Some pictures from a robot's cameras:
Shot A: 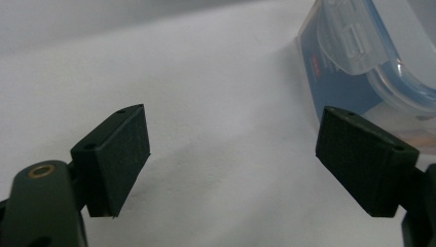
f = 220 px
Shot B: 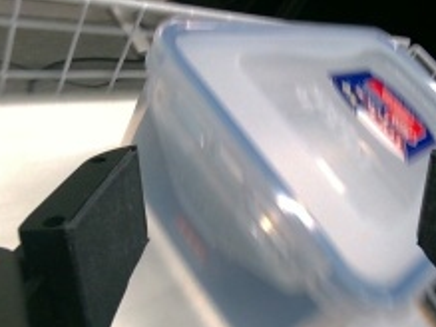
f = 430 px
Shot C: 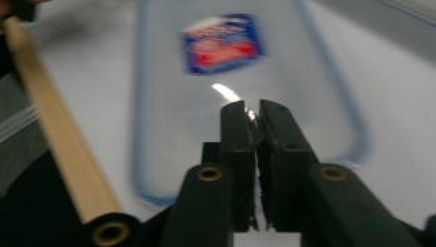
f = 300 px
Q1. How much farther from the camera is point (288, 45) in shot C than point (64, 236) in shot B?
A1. 207 millimeters

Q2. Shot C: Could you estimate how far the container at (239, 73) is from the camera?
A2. roughly 274 millimeters

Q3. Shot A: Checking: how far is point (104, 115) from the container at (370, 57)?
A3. roughly 158 millimeters

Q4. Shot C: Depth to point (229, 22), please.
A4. roughly 311 millimeters

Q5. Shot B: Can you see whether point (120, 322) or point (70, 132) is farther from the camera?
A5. point (70, 132)

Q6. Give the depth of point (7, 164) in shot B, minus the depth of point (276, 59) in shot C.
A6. 130 millimeters

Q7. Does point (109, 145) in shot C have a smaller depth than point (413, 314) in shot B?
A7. yes

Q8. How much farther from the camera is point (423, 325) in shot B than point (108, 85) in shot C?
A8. 212 millimeters

